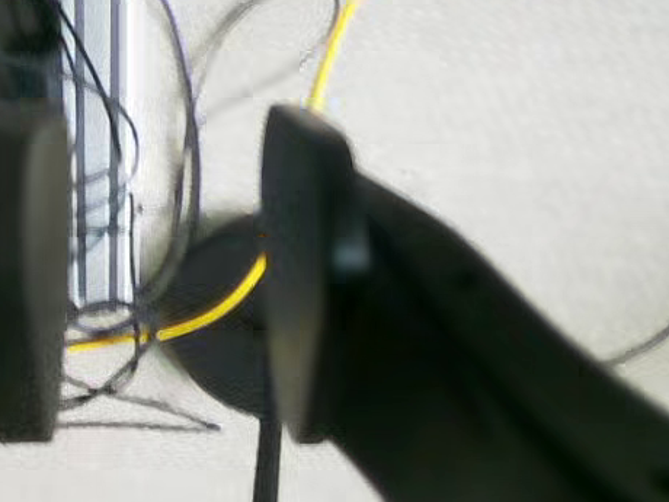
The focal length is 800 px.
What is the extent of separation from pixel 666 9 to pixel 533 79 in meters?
0.106

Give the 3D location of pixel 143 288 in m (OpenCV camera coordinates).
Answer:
(-0.187, 0.037, 0.761)

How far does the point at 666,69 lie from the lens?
27.41 inches

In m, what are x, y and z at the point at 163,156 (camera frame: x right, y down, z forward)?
(-0.157, -0.086, 0.712)

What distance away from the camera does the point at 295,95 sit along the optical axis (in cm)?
69.7

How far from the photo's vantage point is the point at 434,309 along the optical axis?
81 mm

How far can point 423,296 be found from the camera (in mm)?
83

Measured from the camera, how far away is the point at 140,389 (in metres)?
0.850

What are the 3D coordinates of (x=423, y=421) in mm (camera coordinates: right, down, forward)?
(8, 17, 83)

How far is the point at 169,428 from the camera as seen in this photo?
87.5cm

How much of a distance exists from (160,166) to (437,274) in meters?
0.657

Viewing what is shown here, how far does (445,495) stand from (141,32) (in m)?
0.635

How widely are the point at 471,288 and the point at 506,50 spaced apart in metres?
0.635

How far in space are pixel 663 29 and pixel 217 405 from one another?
1.766ft

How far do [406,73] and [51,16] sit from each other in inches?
11.79

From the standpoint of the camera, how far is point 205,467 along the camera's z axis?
0.900 meters

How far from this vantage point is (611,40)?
683 mm

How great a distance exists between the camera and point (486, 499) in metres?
0.074
